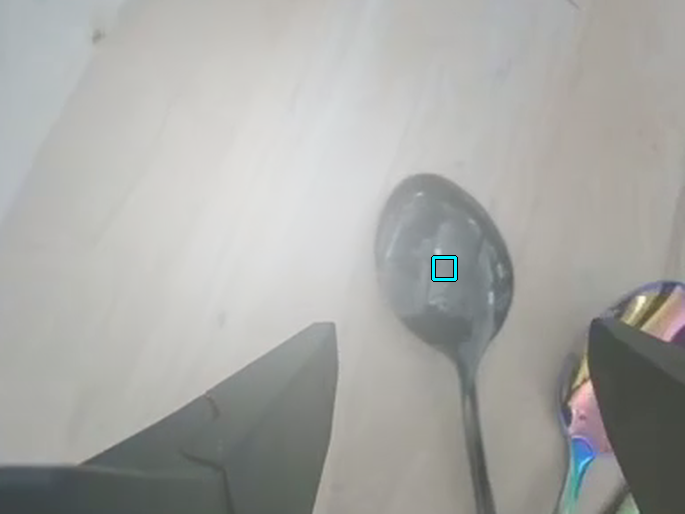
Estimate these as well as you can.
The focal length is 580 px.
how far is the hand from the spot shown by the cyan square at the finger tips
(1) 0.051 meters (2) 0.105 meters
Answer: (1) 0.051 meters
